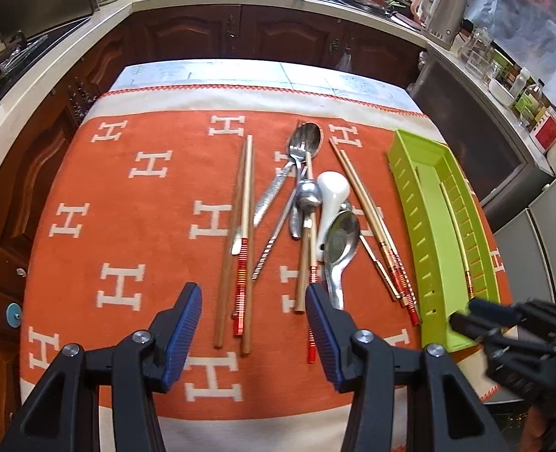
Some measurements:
What margin of depth does point (391, 56) have over point (155, 209) in millimeters? Reply in plain English.
It's 508 mm deeper.

I'm trying to tell which is farther from the camera, point (188, 35) or point (460, 204). Reply in plain English.
Probably point (188, 35).

How far from the camera would you say point (400, 78) is in millimeters? Reply in plain English.
Somewhere near 838 mm.

How far away does point (130, 59) sit from the point where this was shot in millimeters? Reply in plain English.
The depth is 573 mm.

In this image, is point (278, 173) over 200 mm away from the camera?
yes

